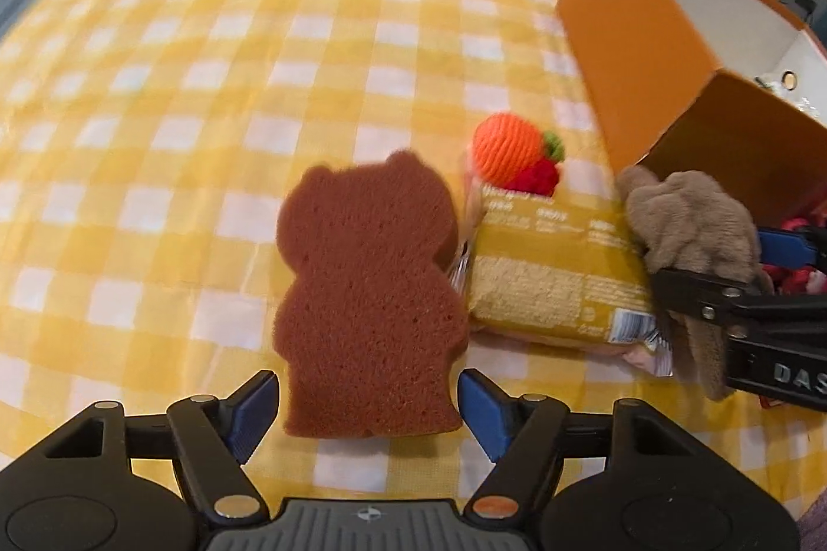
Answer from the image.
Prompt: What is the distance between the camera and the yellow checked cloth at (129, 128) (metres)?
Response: ~0.245m

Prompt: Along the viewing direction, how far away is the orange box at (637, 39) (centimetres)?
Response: ~20.4cm

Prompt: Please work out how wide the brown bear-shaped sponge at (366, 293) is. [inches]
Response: ~2.7in

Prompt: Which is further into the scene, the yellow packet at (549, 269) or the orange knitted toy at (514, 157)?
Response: the orange knitted toy

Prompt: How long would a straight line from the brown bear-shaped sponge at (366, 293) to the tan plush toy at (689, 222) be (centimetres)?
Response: ~14.4cm

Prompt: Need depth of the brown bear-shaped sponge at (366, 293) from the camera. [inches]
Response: ~6.5in

